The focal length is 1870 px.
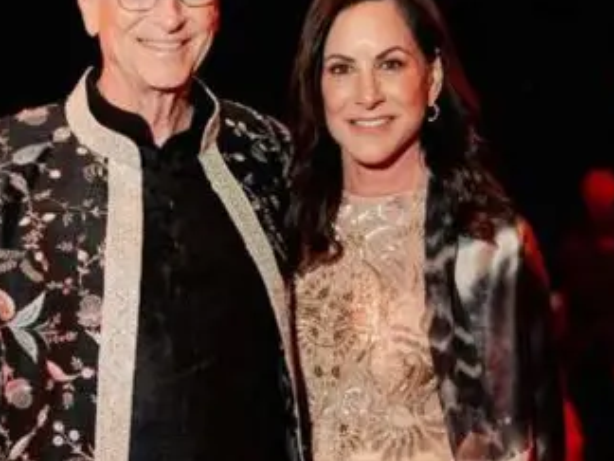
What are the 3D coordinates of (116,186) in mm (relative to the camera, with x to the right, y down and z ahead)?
(-291, -67, 2856)

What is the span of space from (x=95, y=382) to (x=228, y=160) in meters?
0.46

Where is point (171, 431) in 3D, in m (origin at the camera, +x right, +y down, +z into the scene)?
(-0.20, 0.30, 2.78)

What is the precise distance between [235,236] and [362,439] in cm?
45

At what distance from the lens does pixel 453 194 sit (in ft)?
10.2

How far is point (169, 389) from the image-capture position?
2.79m

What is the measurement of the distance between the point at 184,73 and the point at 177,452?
1.92 feet

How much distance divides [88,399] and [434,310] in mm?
610

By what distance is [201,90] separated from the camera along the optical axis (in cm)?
306

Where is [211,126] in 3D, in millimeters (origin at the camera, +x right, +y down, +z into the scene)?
(-154, -167, 3002)

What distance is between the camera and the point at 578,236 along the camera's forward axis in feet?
30.4

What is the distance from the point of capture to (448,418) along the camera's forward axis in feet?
9.89

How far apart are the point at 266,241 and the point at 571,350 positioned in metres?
5.94

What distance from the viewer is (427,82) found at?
3188 mm

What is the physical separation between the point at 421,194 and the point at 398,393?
34 centimetres

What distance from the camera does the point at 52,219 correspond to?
2807 millimetres

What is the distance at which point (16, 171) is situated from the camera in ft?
9.19

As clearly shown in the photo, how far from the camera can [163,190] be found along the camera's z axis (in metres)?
2.89
